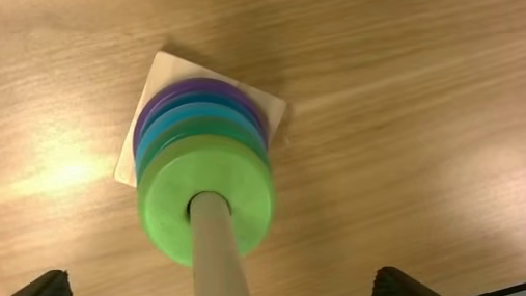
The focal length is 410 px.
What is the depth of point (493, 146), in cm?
28.7
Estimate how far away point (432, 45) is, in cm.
26.4
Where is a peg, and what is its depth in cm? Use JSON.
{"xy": [221, 285], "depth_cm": 9.7}
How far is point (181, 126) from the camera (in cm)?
16.8
